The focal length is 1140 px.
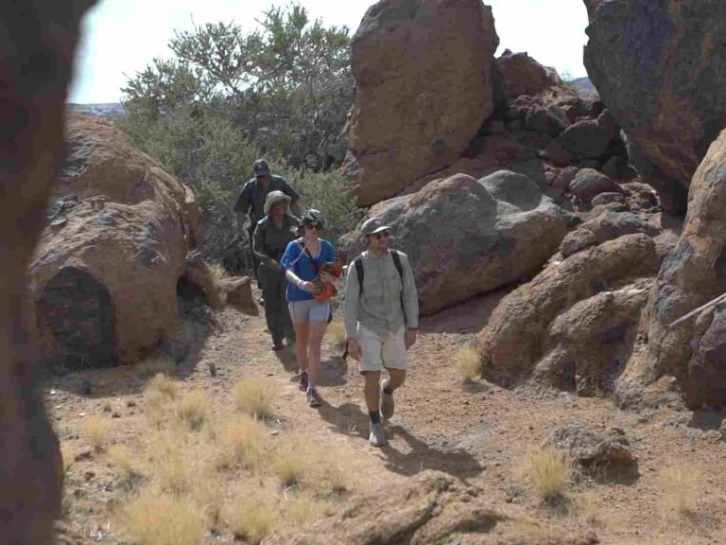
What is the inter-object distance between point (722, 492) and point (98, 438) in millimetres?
4797

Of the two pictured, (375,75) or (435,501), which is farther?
(375,75)

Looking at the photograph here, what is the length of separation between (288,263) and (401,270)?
1.45 m

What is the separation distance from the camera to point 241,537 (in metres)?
7.19

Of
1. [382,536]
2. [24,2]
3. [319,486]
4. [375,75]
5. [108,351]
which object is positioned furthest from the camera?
[375,75]

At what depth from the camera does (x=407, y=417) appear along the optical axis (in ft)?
33.6

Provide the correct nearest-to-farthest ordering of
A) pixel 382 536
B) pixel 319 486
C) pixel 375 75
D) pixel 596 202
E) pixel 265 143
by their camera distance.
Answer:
pixel 382 536 → pixel 319 486 → pixel 596 202 → pixel 375 75 → pixel 265 143

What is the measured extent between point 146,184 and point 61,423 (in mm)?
4286

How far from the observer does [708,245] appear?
9.58 meters

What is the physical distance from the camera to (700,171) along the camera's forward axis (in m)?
10.0

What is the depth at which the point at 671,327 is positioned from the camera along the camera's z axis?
950cm

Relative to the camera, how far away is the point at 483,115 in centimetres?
1835

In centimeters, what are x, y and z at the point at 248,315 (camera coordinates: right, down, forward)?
(-145, 54, 1445)

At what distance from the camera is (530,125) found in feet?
60.8

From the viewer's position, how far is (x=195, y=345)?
13.0 meters

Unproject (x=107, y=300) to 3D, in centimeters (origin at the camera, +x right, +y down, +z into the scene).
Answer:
(-269, 29, 1207)

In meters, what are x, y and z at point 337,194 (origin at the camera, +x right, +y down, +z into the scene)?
(-0.38, -1.19, 17.48)

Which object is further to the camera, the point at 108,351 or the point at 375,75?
the point at 375,75

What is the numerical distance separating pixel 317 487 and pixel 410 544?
2715 millimetres

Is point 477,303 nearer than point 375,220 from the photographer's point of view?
No

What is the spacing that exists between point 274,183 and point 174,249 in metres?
1.41

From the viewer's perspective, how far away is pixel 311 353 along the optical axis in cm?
1032

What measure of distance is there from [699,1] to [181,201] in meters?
7.00
